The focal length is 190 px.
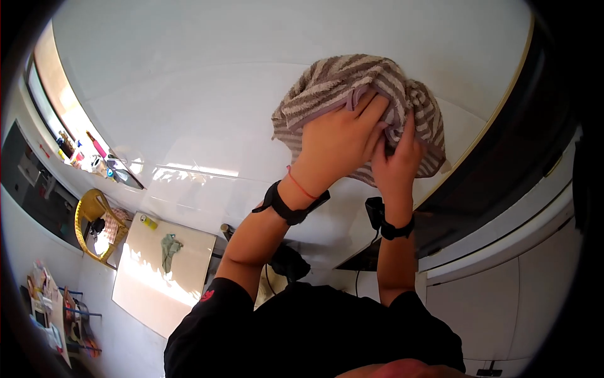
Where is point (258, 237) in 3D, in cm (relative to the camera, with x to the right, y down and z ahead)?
(-6.0, 8.5, 31.0)

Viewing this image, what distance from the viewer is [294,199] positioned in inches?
10.77

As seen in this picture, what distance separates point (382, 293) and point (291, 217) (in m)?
0.297

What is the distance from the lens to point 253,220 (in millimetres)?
314

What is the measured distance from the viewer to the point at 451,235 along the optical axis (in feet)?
3.231

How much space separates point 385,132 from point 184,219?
52.31 inches

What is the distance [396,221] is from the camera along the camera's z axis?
0.973 ft

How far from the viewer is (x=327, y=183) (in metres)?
0.255

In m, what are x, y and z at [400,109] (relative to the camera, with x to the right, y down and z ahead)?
(0.121, -0.087, 0.183)

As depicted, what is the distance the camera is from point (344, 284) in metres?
1.421

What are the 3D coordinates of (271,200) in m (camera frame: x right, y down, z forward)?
(-0.035, 0.020, 0.282)

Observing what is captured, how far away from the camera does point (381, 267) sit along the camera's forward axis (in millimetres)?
363

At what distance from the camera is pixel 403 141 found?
0.229 m

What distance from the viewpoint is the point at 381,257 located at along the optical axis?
1.181ft

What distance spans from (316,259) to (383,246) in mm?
1253

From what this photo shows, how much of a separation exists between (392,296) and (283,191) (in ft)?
1.037
